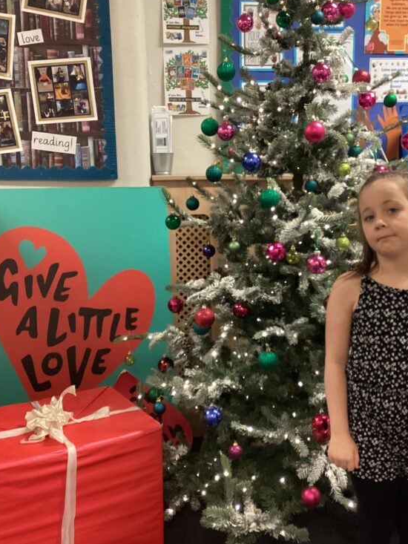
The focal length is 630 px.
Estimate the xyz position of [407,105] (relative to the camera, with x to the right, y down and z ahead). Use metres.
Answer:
(0.88, -0.72, 2.72)

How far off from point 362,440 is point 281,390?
21.0 inches

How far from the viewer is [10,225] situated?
2433 millimetres

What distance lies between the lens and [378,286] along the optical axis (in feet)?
4.50

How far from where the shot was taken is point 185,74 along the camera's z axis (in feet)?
8.65

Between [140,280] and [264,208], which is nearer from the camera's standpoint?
[264,208]

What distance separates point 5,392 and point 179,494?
0.80 metres

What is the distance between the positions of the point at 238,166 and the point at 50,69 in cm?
88

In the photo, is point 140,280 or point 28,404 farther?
point 140,280

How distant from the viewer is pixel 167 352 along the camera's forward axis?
7.24ft

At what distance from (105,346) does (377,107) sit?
1.53 m

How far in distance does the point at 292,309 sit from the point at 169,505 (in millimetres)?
819

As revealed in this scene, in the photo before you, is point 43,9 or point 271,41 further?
point 43,9

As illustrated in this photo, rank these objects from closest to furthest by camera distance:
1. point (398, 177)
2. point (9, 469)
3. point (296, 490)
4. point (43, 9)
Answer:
point (398, 177), point (9, 469), point (296, 490), point (43, 9)

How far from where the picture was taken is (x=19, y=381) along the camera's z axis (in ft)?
8.04

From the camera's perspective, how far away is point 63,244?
2.46 meters

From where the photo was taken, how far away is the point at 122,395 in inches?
91.2

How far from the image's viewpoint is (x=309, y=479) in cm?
178

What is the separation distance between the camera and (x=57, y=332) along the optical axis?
8.04 feet

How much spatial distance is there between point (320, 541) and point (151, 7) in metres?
2.12

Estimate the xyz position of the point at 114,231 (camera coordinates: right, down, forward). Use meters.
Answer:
(-0.35, -0.16, 2.48)

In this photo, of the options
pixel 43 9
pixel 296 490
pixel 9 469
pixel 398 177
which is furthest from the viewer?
pixel 43 9

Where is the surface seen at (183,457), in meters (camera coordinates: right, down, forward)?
(-0.07, 0.68, 2.30)
